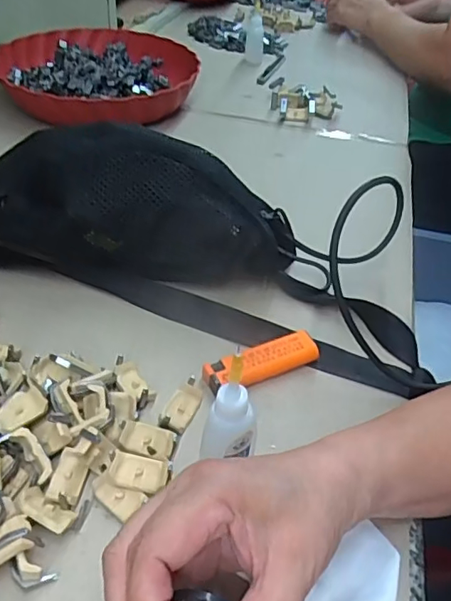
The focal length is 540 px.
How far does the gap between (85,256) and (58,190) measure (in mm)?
50

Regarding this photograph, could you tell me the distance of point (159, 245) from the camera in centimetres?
39.8

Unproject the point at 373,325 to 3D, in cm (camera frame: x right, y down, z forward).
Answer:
(10.9, 1.9, 39.6)

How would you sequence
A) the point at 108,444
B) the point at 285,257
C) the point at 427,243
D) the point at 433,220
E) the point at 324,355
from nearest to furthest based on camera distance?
the point at 108,444 < the point at 324,355 < the point at 285,257 < the point at 427,243 < the point at 433,220

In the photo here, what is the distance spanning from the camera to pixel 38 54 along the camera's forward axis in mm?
728

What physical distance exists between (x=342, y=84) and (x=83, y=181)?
512 millimetres

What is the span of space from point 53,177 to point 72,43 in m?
0.459

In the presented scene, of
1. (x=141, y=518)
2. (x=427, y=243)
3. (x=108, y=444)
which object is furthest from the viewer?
(x=427, y=243)

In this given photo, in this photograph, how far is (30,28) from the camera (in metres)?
0.823

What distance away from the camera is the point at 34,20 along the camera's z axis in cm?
81.1

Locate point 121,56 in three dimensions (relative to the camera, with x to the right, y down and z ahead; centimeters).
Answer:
(-13.2, -30.8, 68.8)

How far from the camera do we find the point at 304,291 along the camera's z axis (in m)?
0.424

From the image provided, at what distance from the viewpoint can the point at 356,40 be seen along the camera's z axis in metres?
0.958

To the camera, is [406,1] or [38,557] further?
[406,1]

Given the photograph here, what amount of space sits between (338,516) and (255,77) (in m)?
0.724

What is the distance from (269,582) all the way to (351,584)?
3.36 inches

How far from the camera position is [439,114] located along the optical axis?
0.812m

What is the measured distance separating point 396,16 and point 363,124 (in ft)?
1.207

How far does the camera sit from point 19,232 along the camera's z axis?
0.396m

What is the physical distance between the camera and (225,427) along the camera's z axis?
279 millimetres

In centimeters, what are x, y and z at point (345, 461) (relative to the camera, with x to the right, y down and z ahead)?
(5.7, 7.6, 25.2)

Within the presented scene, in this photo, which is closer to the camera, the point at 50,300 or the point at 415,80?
the point at 50,300
